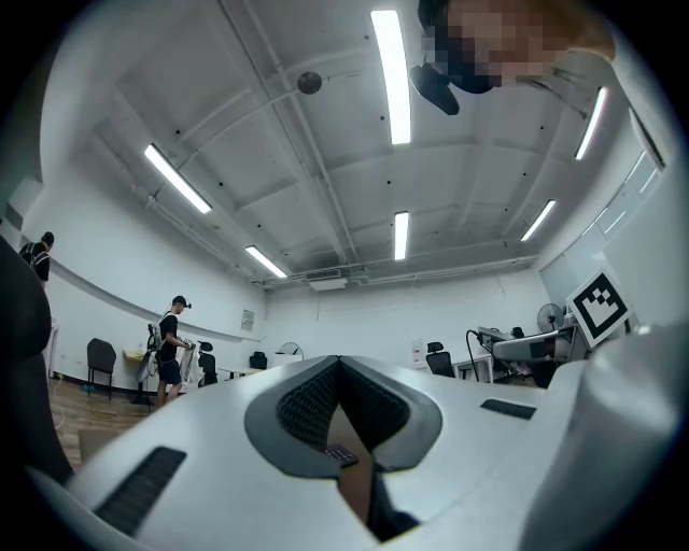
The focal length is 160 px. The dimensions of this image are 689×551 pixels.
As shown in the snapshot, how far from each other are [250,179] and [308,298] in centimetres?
369.0

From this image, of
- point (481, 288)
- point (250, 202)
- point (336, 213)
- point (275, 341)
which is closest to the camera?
point (250, 202)

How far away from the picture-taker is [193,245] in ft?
9.534

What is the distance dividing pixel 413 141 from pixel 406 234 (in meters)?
1.543

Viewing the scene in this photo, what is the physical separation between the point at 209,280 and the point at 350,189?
12.547 ft

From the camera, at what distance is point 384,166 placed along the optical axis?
7.846ft

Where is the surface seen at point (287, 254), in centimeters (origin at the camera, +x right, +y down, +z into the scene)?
(-147.4, -57.6, 421.7)

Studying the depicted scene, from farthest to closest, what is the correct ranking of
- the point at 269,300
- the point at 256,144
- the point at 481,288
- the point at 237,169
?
the point at 269,300, the point at 481,288, the point at 237,169, the point at 256,144

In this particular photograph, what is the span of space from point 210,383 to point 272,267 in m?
2.580

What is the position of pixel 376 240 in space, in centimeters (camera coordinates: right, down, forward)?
(85.4, -90.3, 402.9)

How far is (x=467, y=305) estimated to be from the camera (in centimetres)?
365.3

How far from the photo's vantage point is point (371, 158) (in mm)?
2199

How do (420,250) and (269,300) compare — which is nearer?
(420,250)

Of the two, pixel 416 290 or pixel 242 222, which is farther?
pixel 416 290

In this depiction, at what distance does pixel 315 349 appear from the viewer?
428.6 centimetres

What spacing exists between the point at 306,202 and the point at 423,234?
119.83 inches

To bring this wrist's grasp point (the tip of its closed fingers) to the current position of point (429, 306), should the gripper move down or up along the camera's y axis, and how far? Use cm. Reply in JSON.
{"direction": "down", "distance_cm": 75.2}

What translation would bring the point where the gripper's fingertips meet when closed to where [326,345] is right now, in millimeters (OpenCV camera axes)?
(-450, 1891, 4148)

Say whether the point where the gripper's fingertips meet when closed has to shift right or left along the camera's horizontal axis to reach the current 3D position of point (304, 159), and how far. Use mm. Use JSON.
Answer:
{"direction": "left", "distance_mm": 587}

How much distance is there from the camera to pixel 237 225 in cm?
272.2

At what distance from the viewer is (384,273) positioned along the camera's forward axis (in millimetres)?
4616

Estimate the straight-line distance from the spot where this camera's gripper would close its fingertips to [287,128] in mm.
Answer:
2518

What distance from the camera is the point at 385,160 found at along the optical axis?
2.301 metres

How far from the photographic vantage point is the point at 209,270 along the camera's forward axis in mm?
3318

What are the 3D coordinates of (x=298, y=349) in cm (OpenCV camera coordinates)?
(-121.2, 203.0, 416.6)

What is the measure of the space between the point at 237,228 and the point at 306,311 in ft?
10.075

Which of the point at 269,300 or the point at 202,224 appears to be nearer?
the point at 202,224
